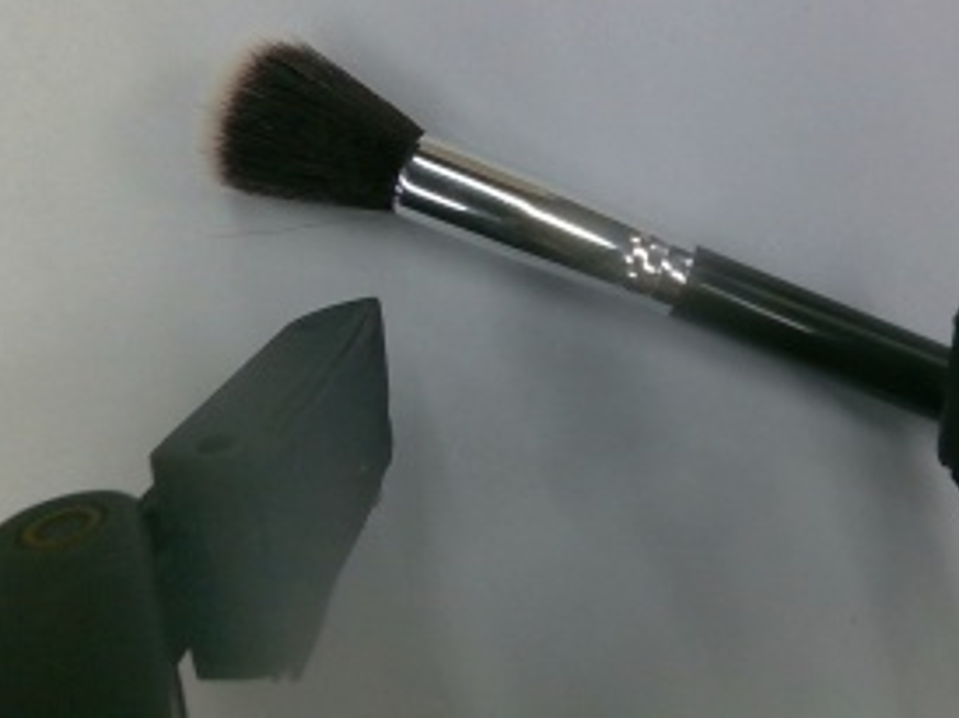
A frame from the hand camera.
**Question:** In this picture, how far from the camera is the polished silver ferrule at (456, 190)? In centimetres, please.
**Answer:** 11.5cm

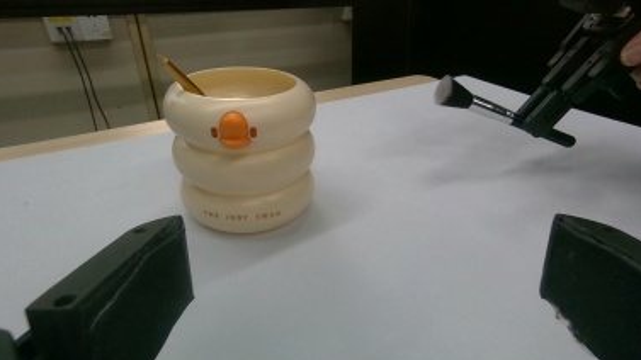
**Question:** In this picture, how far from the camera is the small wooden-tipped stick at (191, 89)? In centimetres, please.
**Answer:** 23.1cm

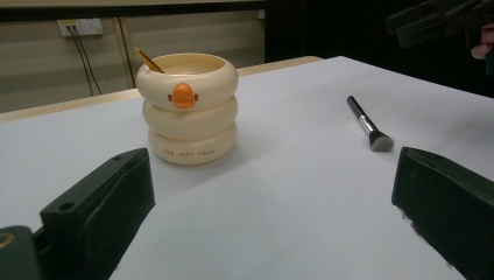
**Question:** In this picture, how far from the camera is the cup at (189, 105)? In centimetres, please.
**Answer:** 22.4cm

